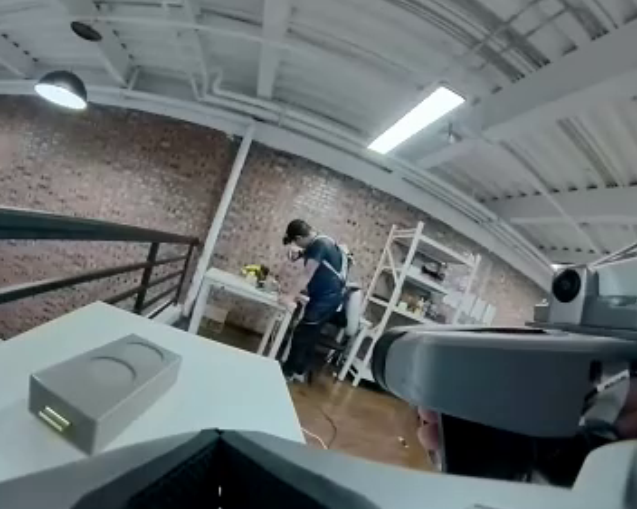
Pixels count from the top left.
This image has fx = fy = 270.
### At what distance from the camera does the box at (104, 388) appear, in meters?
approx. 0.242 m

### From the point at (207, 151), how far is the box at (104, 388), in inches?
approx. 130.1 in

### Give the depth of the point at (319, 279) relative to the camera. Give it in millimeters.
approx. 2241 mm

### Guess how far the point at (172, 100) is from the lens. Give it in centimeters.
approx. 277.3 cm

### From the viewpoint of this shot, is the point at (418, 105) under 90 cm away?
no

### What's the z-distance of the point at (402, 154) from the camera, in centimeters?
approx. 330.4 cm

